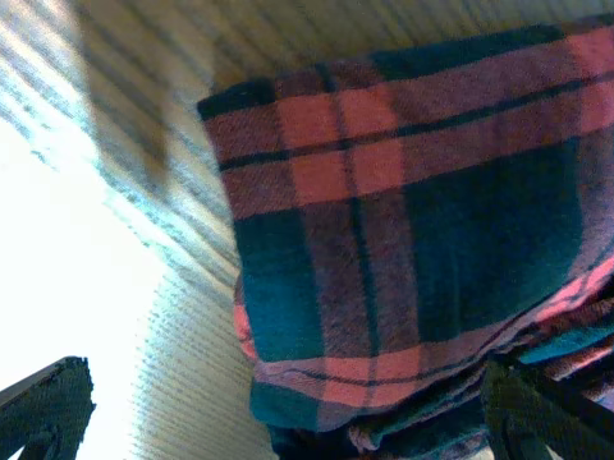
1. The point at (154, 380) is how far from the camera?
0.160 metres.
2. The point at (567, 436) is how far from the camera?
0.071 metres.
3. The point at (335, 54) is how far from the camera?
0.128 metres.
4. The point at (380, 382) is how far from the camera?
0.132 metres.
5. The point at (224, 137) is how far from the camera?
0.102 metres.
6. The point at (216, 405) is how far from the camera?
0.175 metres.
